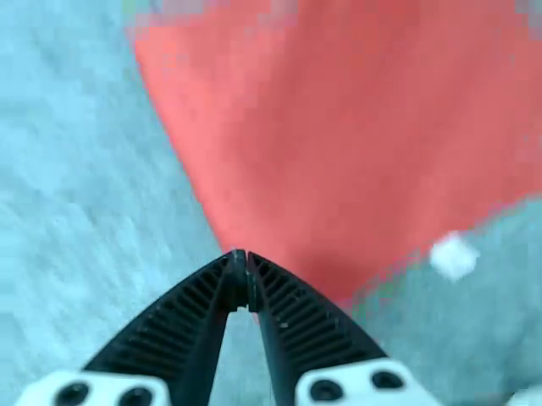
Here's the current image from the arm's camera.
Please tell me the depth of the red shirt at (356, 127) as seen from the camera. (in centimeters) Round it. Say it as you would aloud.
twenty centimetres

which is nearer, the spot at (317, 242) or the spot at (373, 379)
the spot at (373, 379)

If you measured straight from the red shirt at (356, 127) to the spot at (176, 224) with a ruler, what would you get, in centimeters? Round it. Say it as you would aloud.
eleven centimetres

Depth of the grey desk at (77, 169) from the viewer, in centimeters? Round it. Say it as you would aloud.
twenty centimetres

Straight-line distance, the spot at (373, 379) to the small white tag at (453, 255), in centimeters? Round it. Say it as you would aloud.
sixteen centimetres

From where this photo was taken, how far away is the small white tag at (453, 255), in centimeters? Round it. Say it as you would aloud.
twenty-one centimetres

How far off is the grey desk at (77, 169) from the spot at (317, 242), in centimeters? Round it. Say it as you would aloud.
thirteen centimetres

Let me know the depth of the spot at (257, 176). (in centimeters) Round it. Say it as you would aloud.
twenty centimetres

